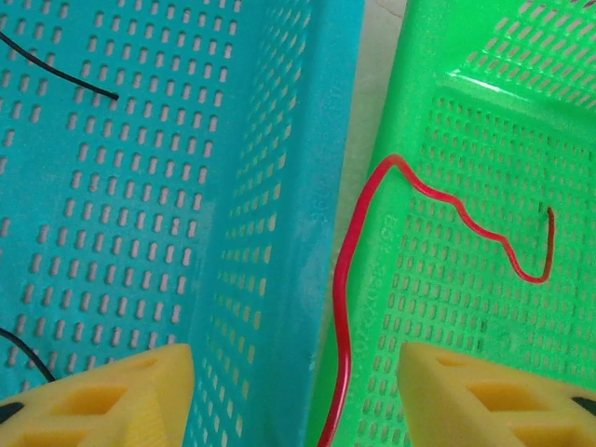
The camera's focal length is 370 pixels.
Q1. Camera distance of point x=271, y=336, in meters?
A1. About 0.10 m from the camera.

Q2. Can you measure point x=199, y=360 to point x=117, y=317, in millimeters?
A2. Approximately 48 mm.

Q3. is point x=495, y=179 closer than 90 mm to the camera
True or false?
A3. false

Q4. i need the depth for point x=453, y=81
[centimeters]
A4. About 23 cm from the camera.

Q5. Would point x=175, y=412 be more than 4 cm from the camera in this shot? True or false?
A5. true

